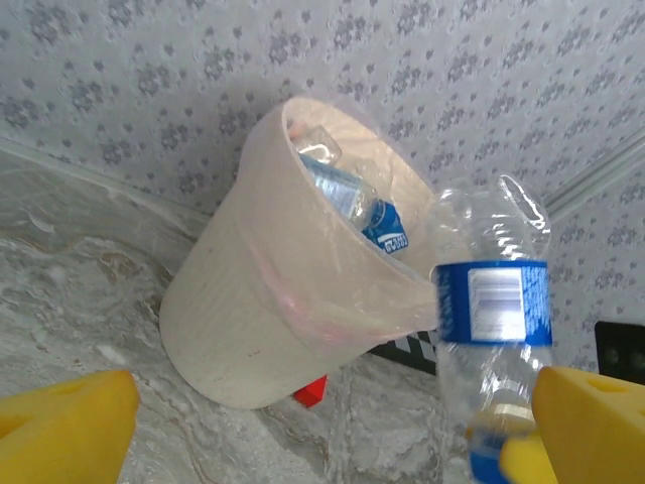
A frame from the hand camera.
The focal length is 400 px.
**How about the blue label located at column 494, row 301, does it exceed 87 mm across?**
Nope

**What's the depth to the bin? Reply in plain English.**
By my estimate, the bin is 337 mm from the camera.

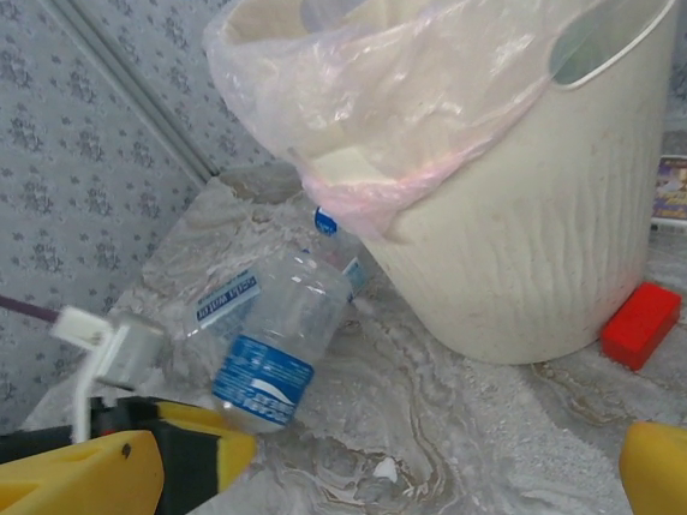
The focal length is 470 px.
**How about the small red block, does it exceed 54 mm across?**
Nope

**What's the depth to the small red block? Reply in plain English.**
By my estimate, the small red block is 349 mm from the camera.

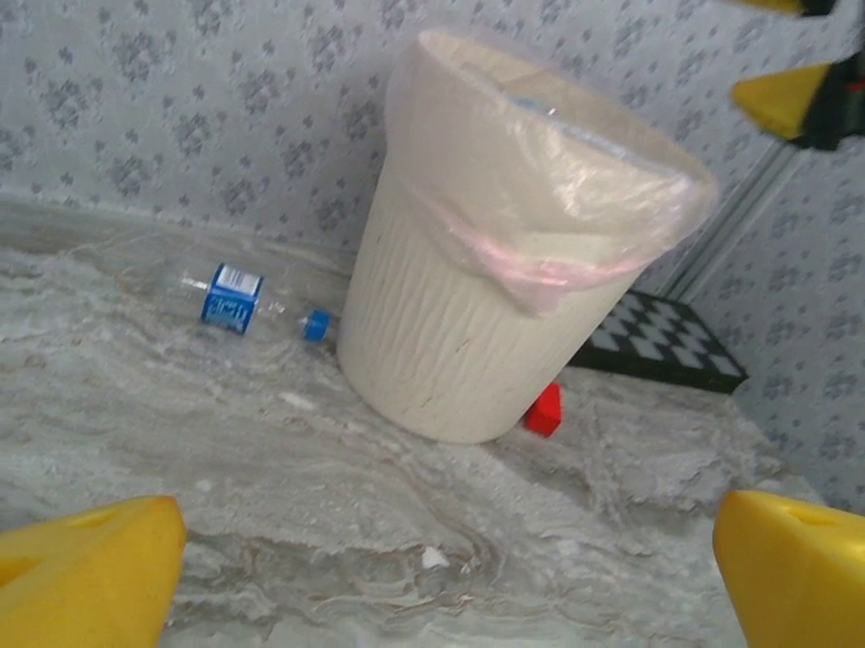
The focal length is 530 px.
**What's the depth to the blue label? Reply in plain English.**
By my estimate, the blue label is 476 mm from the camera.

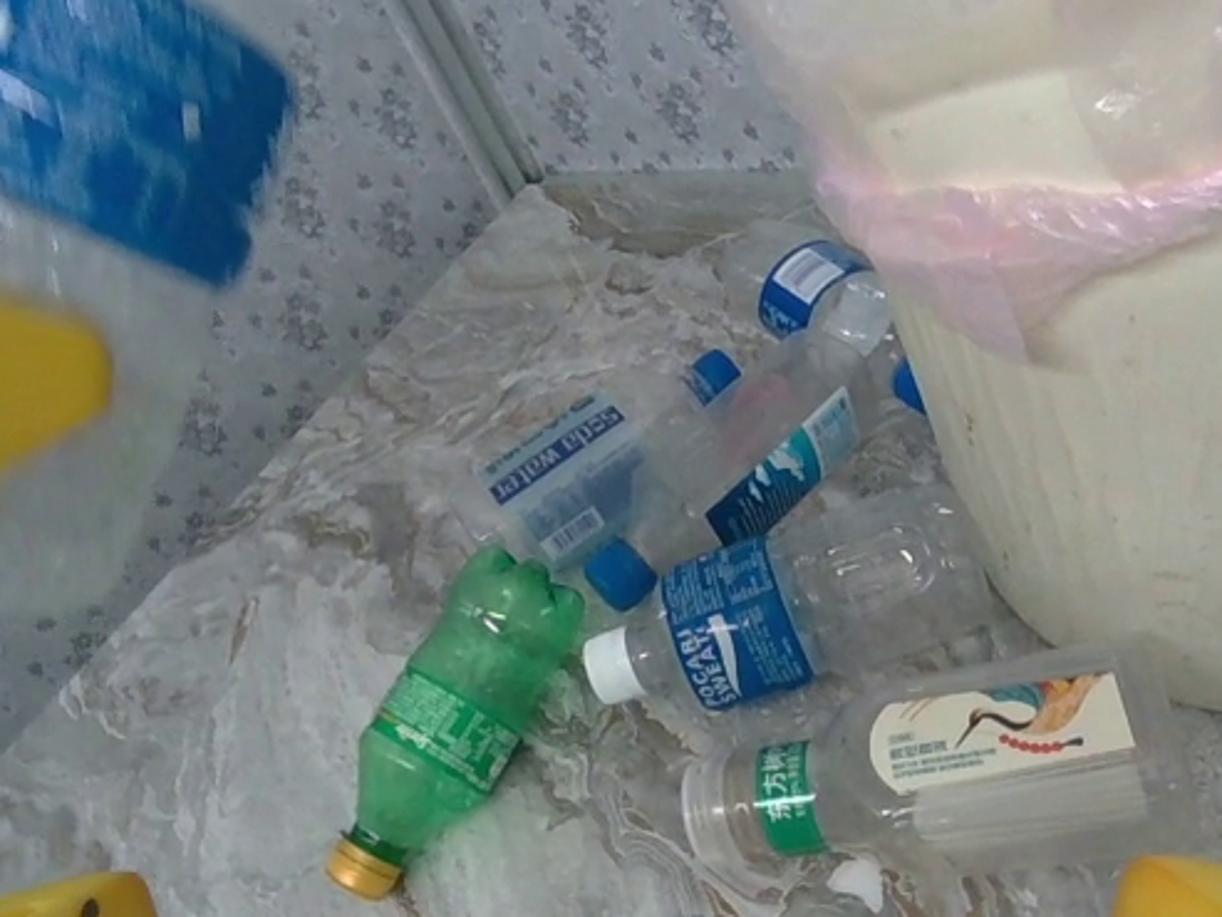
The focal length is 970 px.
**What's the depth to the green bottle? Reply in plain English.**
By my estimate, the green bottle is 404 mm from the camera.

